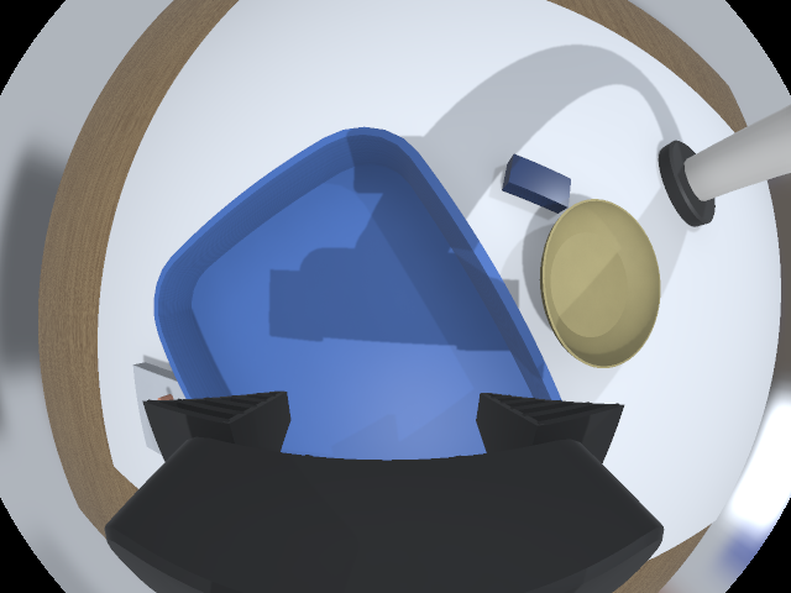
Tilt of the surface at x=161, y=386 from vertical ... 90°
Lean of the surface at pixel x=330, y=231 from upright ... 90°
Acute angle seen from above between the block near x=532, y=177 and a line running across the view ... 17°
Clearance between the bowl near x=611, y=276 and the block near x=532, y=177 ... 6 mm
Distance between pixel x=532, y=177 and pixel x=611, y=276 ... 90 mm
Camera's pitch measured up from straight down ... 3°
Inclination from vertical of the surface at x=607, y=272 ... 90°
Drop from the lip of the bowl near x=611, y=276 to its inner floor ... 21 mm
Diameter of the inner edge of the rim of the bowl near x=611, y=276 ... 103 mm
